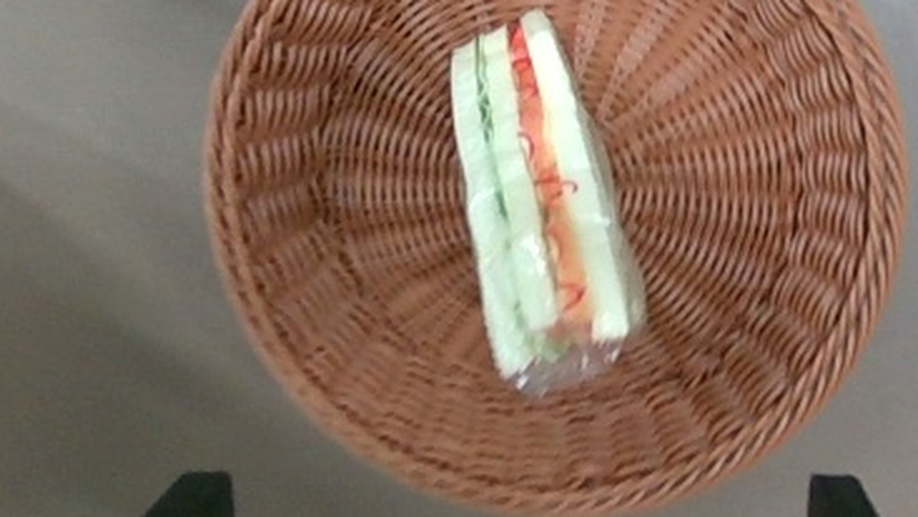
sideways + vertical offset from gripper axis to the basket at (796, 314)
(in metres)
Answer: Move 0.100 metres right and 0.054 metres down.
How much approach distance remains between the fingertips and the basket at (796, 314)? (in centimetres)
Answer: The basket at (796, 314): 26.3 centimetres.
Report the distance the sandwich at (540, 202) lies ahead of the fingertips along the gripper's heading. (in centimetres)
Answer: Approximately 20.5 centimetres.
